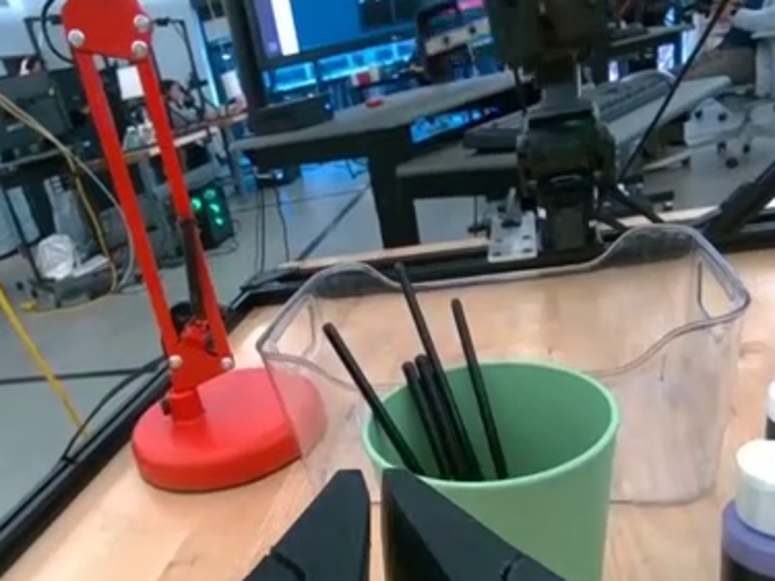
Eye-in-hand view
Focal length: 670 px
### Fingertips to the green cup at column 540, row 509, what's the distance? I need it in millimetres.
122

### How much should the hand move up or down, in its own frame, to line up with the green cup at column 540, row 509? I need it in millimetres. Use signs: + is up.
-56

